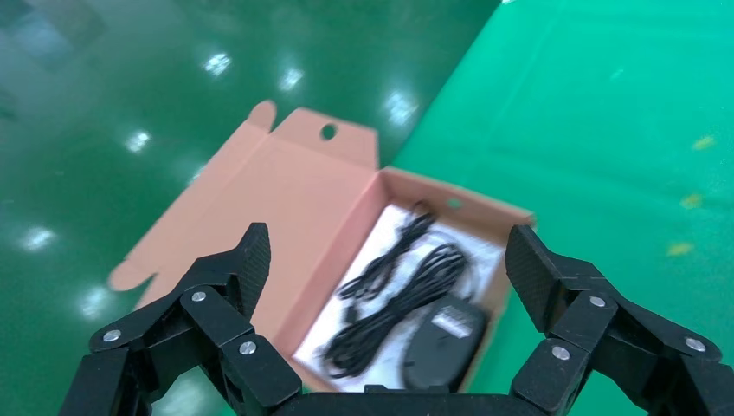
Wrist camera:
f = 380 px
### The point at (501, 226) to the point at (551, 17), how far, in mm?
Roughly 327 mm in a straight line.

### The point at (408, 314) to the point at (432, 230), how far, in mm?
Roughly 91 mm in a straight line.

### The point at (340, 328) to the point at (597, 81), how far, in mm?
Roughly 404 mm in a straight line.

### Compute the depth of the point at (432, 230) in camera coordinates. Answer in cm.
Looks like 40.3 cm.

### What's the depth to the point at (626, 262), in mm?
About 339 mm from the camera.

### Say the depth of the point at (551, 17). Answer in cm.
Roughly 50.1 cm from the viewpoint.

